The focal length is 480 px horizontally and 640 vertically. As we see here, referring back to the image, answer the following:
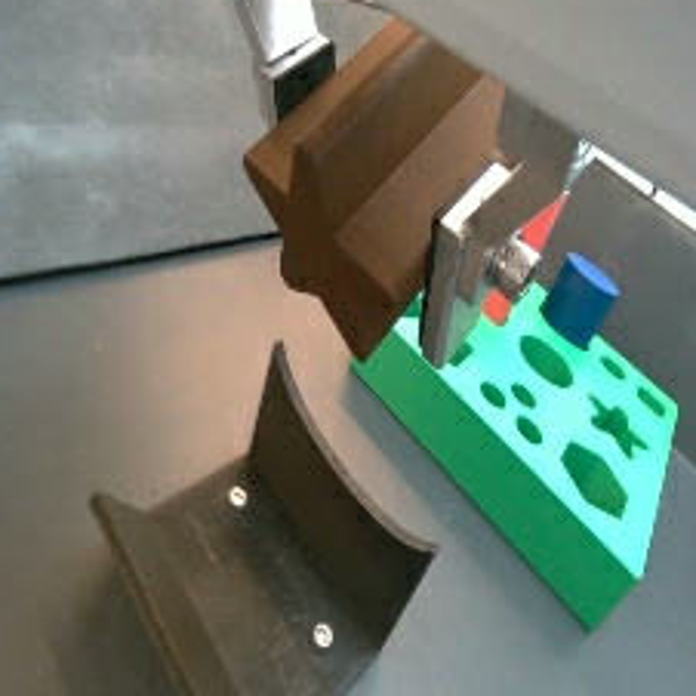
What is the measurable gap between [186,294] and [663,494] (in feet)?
1.501

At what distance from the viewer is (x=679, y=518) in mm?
438

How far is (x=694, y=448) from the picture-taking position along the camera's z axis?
503 millimetres

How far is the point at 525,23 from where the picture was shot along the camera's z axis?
0.068m

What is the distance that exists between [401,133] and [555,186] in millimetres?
51

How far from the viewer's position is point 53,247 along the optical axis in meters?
0.340

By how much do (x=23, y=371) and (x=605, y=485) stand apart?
1.325ft

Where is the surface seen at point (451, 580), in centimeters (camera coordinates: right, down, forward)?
(6.7, 11.3, 30.9)

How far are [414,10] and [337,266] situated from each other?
0.210 feet

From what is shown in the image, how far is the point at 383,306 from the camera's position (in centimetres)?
13.0

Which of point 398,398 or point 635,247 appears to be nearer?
point 398,398

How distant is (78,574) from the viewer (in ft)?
0.763

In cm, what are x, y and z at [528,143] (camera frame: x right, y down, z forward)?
(3.7, -3.1, 9.7)

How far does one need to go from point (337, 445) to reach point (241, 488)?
0.083 meters

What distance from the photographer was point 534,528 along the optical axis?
0.331 m

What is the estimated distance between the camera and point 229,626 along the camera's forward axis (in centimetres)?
23.6

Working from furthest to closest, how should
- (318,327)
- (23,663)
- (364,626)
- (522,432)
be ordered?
(318,327) → (522,432) → (364,626) → (23,663)

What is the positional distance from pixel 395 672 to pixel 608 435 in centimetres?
23.5

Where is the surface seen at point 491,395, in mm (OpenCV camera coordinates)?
(111, 28, 374)

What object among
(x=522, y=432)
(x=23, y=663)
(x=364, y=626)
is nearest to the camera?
(x=23, y=663)

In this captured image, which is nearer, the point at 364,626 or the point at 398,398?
the point at 364,626

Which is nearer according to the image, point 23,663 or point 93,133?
point 23,663

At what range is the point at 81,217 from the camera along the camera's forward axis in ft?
1.164
